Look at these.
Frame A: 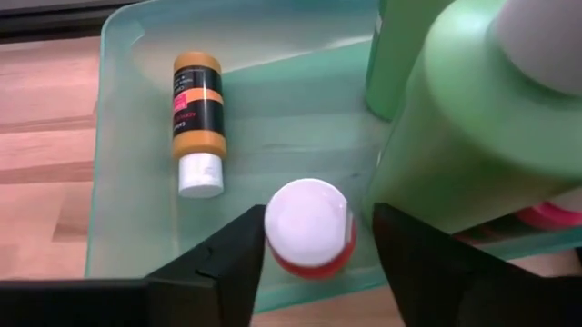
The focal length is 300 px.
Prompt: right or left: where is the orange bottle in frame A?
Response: Left.

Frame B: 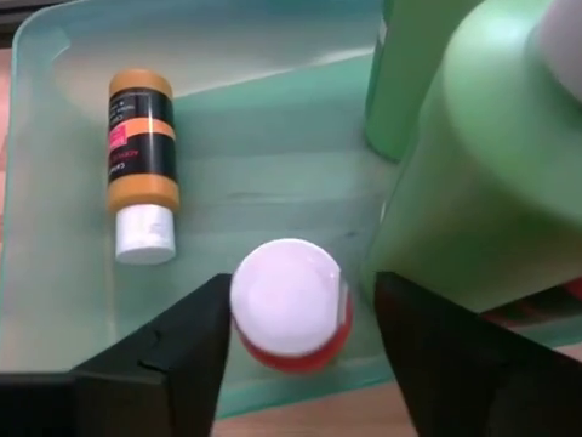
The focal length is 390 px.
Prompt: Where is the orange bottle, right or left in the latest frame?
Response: Left.

